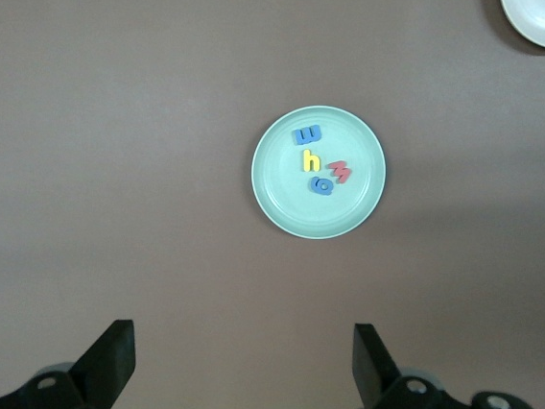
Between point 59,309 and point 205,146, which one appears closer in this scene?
point 205,146

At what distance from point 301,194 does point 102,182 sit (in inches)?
12.66

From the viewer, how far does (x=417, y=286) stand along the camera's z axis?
60.9 centimetres

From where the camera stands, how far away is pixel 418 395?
0.102 m

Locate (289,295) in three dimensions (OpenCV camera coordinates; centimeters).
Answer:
(2.8, 15.0, 61.9)

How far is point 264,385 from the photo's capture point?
0.649 m

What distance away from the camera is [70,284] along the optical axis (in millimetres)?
628

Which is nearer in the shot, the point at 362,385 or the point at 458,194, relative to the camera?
the point at 362,385

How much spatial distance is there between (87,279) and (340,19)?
58.0cm

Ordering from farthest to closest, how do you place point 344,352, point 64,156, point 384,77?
point 344,352, point 64,156, point 384,77

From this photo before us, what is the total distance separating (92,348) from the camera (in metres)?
0.125

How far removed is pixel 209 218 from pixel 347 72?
1.017ft

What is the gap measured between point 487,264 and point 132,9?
0.680 metres

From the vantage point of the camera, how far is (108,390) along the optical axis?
12.6 cm

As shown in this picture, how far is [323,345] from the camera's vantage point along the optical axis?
2.074ft

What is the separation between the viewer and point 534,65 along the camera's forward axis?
545 millimetres

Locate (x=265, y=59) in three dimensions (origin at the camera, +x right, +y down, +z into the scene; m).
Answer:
(-0.011, -0.218, 0.554)

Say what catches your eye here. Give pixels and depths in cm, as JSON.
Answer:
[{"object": "green plate", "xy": [284, 197], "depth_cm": 58.4}]
